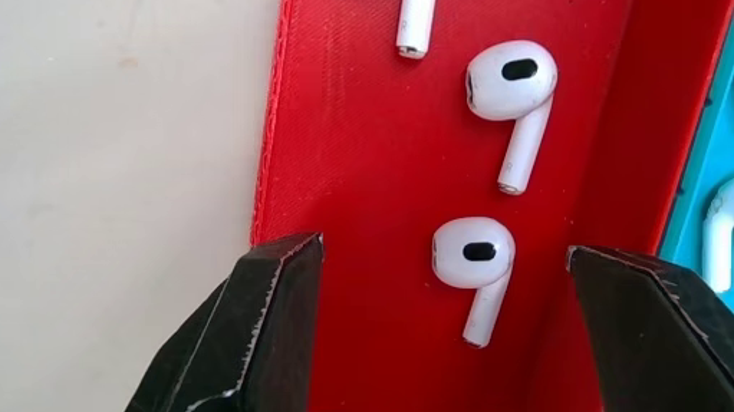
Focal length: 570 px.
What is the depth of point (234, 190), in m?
0.122
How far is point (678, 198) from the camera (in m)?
0.102
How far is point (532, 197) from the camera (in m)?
0.128
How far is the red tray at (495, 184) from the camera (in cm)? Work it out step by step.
Physical size ≈ 7.8 cm
Edges: (263, 154), (668, 207)
Size in pixels = √((668 − 263)² + (207 − 154)²) = 408 px
Depth = focal length × physical size / size in pixels = 570 × 7.8 / 408 = 10.9 cm
